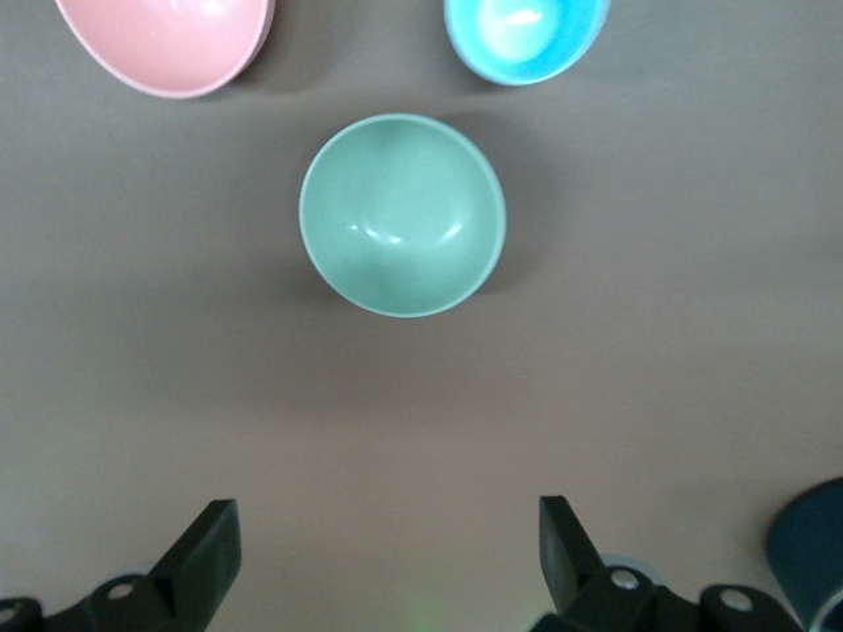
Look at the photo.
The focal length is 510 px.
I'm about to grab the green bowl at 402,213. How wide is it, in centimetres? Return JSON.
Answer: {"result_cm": 13.4}
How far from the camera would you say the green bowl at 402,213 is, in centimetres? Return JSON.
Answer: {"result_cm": 36.9}
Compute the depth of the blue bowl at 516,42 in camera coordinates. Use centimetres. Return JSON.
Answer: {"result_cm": 31.9}
